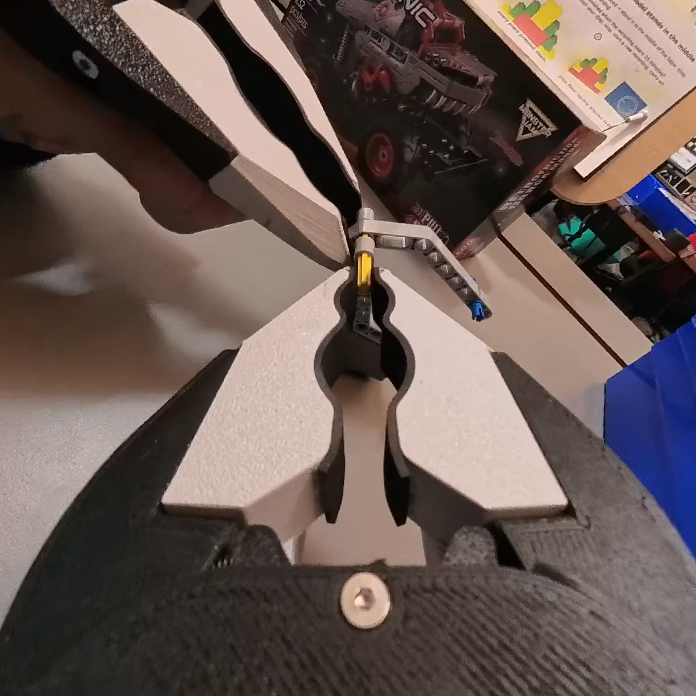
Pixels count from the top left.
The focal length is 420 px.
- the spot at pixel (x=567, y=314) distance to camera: 452 mm
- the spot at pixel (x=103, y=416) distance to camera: 144 mm
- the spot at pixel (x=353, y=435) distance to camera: 198 mm
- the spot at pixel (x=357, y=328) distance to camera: 167 mm
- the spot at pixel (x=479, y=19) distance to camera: 256 mm
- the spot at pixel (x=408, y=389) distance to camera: 85 mm
